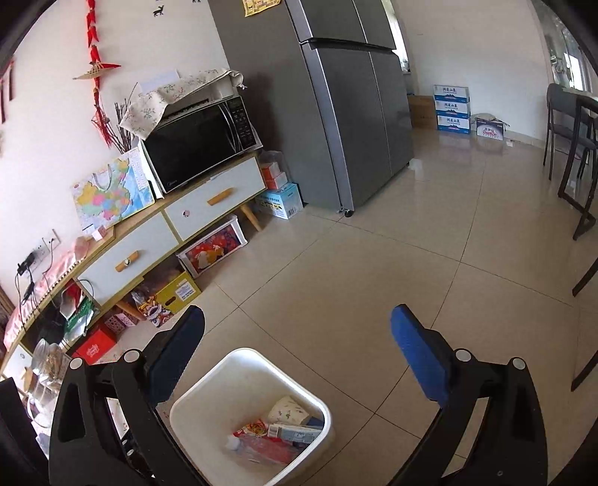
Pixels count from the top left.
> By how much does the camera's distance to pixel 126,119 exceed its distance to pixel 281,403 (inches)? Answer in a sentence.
How much farther pixel 126,119 is than pixel 281,403 from the camera: 4 in.
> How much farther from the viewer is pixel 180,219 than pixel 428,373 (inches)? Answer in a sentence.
The additional distance from the camera to pixel 180,219, beyond pixel 428,373, is 31 in.
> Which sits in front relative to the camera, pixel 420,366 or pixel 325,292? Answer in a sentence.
In the depth comparison of pixel 420,366 and pixel 325,292, the closer one is pixel 420,366.
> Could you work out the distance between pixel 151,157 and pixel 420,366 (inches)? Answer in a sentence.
A string stretched from pixel 151,157 to pixel 420,366 would measure 36 in.
